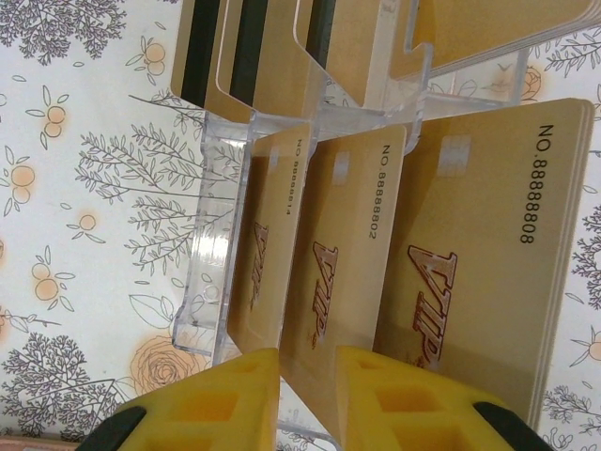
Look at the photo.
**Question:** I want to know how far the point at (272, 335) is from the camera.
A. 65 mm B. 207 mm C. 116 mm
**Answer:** C

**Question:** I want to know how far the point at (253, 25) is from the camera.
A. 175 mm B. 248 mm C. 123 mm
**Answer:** C

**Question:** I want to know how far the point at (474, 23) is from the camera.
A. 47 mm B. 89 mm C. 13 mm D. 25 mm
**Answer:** B

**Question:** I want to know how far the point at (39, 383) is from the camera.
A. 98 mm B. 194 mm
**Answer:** B

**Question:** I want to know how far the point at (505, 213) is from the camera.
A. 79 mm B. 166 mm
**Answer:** A

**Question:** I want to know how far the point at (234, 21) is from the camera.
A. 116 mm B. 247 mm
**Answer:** A

